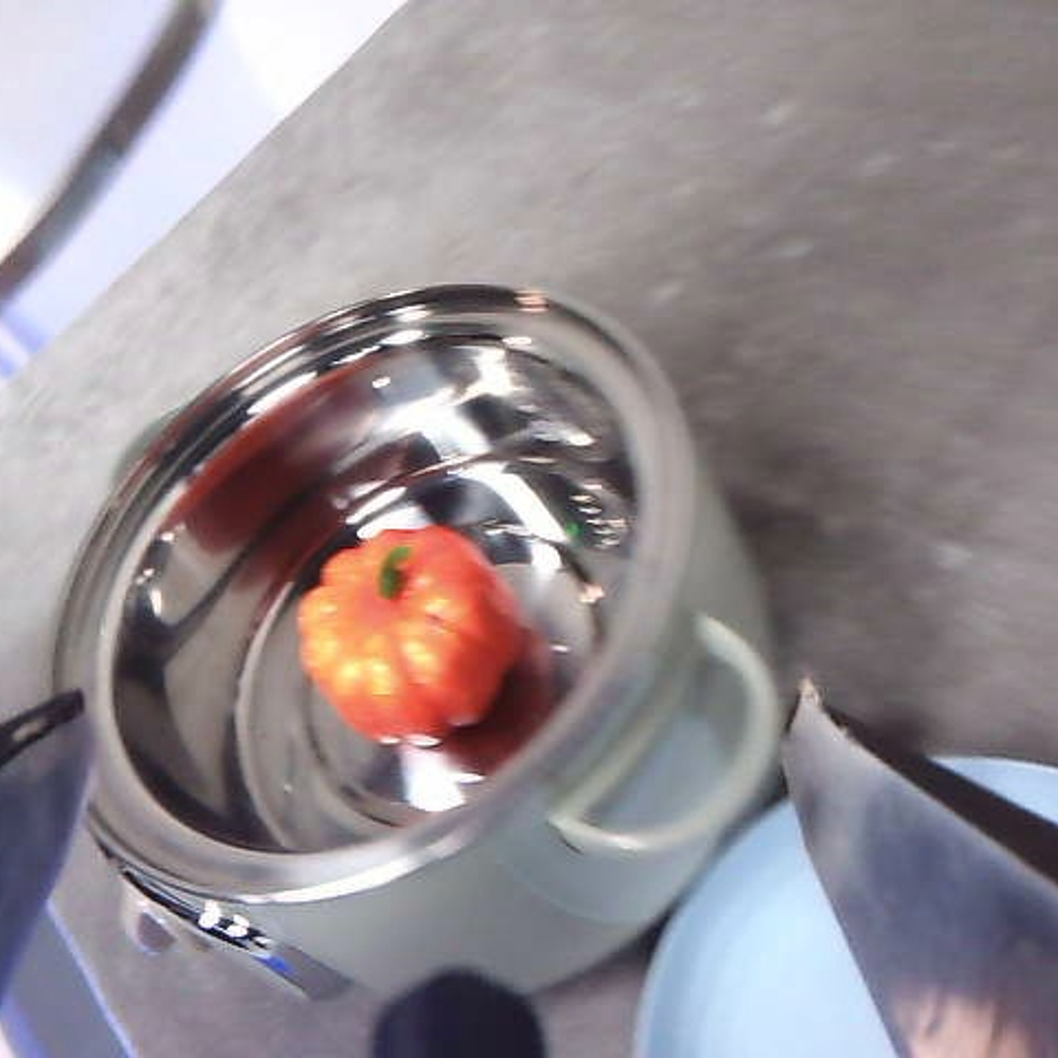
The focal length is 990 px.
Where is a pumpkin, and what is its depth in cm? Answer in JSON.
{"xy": [411, 635], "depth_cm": 34.5}
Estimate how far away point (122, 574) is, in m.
0.386
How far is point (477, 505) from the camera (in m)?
0.434
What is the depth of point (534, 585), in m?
0.434
